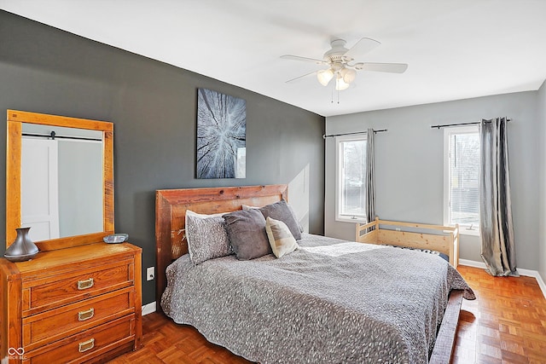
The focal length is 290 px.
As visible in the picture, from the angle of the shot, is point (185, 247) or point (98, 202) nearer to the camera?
point (98, 202)

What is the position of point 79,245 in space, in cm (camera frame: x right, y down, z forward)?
(-153, 50, 232)

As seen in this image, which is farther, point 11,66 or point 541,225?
point 541,225

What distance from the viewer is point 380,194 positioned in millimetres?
4926

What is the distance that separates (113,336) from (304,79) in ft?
9.87

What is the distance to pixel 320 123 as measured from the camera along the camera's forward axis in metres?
5.38

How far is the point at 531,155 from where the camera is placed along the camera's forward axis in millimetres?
3768

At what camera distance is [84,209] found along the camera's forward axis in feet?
7.78

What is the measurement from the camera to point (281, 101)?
441 centimetres

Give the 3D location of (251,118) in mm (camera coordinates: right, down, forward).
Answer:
(-289, -839, 3896)

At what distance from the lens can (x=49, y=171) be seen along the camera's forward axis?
2.19 m

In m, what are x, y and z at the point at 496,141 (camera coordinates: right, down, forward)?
(2.93, -0.54, 3.84)

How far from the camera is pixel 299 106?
184 inches

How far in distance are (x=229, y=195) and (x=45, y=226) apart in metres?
1.73

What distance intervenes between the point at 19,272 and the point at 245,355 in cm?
149

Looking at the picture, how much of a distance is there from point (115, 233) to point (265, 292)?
4.76 feet

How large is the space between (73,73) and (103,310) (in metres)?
1.82

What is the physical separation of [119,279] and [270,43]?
85.8 inches

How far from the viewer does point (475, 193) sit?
4.18m

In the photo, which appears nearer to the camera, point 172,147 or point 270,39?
point 270,39

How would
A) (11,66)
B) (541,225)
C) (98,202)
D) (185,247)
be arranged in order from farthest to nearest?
(541,225) > (185,247) > (98,202) > (11,66)

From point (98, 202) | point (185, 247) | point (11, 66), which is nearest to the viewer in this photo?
point (11, 66)

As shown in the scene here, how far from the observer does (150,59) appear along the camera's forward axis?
110 inches
